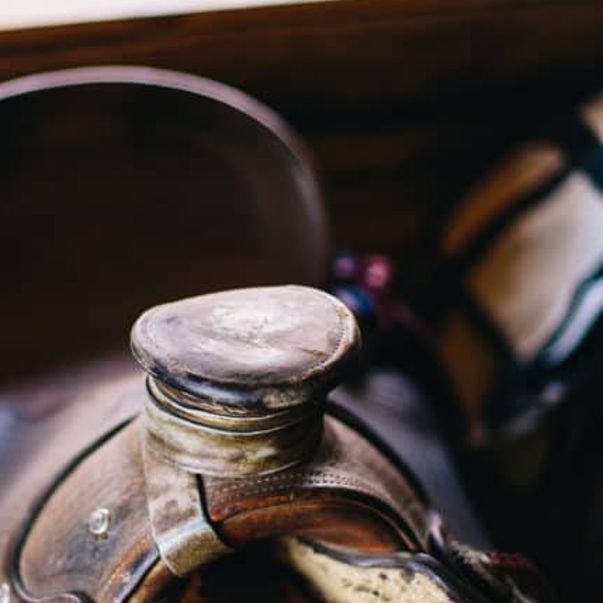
Could you estimate how far the saddle horn cap seen at column 241, row 377 is from the camera in mm? 523 millimeters
I'm checking: the point at column 328, row 534 further than 1000 millimeters from the camera? no
Depth to the point at column 242, row 392, please. Give it in mm. 519 millimeters
The point at column 360, row 523 is how far from the saddle horn cap seen at column 241, row 377 in mm? 97 millimeters
